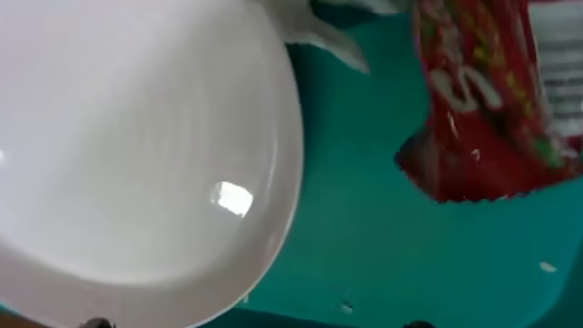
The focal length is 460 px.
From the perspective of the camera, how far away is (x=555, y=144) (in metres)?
0.096

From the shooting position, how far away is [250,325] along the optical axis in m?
0.196

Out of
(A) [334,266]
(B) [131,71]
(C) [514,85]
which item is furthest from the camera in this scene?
(A) [334,266]

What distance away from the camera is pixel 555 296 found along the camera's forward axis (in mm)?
174

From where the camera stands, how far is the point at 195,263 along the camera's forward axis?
0.192 meters

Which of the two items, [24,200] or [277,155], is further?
[24,200]

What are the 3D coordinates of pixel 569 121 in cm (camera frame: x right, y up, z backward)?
(6.8, 1.0, -11.7)

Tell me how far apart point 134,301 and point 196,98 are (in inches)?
3.87

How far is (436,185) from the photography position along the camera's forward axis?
95 mm

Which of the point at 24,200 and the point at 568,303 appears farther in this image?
the point at 24,200

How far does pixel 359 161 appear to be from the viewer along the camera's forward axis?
166 millimetres

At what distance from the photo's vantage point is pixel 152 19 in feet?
0.508

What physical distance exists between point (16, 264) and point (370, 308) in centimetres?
15.8

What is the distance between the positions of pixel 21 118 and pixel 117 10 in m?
0.064

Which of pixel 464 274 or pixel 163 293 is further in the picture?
pixel 163 293

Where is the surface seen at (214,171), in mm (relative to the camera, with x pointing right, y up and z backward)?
(-29, -3, -174)

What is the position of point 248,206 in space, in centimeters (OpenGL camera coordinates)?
(-1.7, -1.6, -17.7)

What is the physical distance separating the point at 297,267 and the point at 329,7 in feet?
0.330

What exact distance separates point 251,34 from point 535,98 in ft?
0.280

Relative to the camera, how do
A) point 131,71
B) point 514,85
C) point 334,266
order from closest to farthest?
1. point 514,85
2. point 131,71
3. point 334,266

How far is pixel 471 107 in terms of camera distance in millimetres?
88

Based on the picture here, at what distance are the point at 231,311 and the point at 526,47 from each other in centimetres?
15.0

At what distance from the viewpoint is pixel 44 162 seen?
185mm
